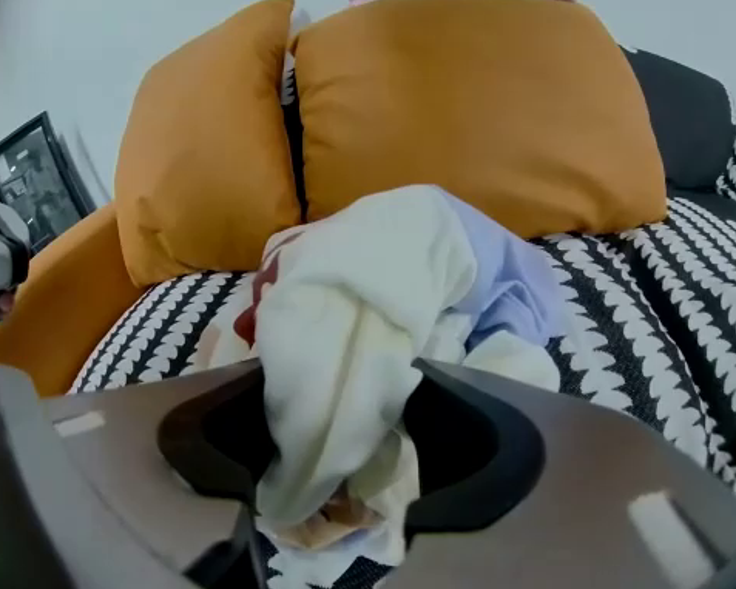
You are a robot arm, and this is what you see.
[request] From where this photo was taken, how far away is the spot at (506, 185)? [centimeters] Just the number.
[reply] 18.6
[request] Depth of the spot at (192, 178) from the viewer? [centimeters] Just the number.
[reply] 22.0
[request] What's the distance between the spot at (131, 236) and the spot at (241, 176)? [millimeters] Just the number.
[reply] 226
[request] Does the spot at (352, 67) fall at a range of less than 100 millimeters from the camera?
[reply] no
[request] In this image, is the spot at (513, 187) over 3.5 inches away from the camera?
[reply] yes
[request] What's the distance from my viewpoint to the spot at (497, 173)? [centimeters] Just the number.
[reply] 18.3
